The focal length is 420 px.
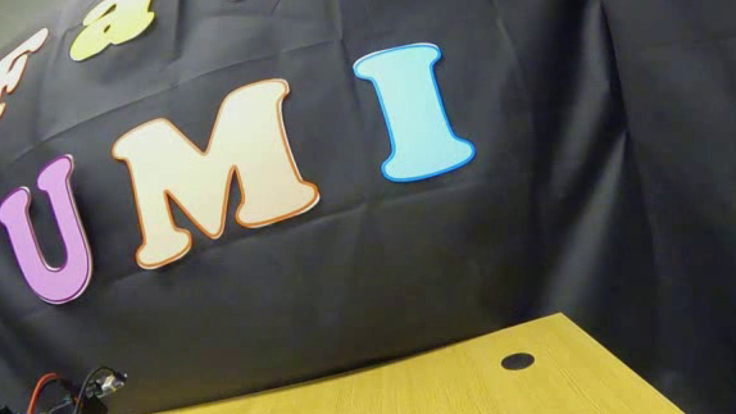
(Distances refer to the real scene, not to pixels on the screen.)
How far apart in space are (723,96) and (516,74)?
41.2cm

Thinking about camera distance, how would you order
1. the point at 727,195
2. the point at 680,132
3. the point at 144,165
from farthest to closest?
the point at 144,165
the point at 680,132
the point at 727,195

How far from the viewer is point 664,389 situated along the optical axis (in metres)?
0.690

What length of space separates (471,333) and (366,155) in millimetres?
432

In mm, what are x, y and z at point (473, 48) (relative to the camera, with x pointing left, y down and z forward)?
(-194, -393, 803)

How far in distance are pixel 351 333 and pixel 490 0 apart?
870 millimetres

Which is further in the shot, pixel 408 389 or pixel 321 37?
pixel 321 37

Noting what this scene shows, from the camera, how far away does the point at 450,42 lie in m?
0.807

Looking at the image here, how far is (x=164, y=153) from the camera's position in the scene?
75.6 cm

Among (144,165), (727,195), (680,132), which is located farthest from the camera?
(144,165)

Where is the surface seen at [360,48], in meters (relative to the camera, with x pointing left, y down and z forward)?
(0.033, -0.379, 0.809)

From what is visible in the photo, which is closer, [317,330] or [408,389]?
[408,389]

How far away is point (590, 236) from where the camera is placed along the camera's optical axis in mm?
763

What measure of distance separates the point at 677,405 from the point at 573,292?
0.425 m

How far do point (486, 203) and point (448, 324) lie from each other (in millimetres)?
271

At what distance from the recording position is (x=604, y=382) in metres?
0.441

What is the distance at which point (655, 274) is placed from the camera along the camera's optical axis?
73.8 centimetres

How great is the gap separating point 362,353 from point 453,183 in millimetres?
397

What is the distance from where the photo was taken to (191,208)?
0.740 m

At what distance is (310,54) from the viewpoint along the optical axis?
80.8 centimetres

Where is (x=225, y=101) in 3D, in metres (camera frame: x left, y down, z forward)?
(0.293, -0.252, 0.782)

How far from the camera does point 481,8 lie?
82.0 centimetres
